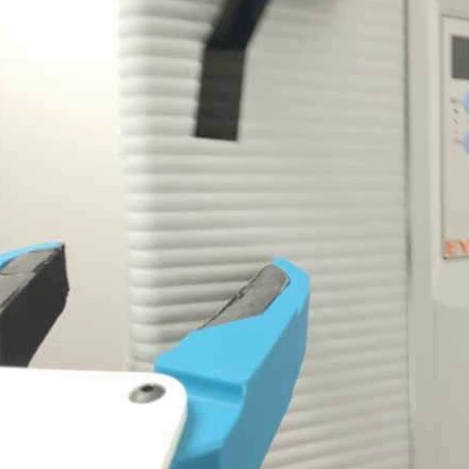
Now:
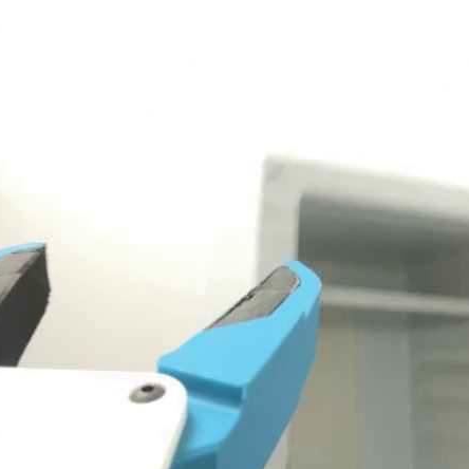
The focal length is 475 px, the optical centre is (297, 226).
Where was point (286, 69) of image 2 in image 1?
out of view
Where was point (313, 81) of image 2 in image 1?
out of view
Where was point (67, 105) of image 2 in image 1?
out of view
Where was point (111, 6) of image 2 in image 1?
out of view
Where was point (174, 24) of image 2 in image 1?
out of view
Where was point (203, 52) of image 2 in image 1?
out of view
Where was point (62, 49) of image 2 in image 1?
out of view
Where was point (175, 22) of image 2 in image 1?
out of view
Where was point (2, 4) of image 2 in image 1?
out of view
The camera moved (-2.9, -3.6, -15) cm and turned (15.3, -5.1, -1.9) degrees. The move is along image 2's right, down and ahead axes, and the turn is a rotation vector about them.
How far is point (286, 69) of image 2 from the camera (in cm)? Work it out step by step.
In image 1: out of view, so can't triangulate
Estimated depth ≈ 40.8 cm
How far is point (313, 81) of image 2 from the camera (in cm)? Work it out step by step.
In image 1: out of view, so can't triangulate
Estimated depth ≈ 40.8 cm
